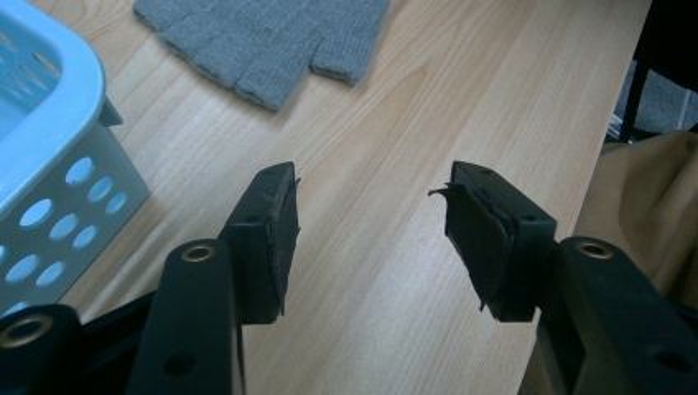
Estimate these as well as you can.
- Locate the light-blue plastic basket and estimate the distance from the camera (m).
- (50, 106), 0.074 metres
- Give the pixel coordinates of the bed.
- I can't see the bed here.
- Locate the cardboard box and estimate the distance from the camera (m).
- I'd need a view that shows the cardboard box, and this one doesn't.
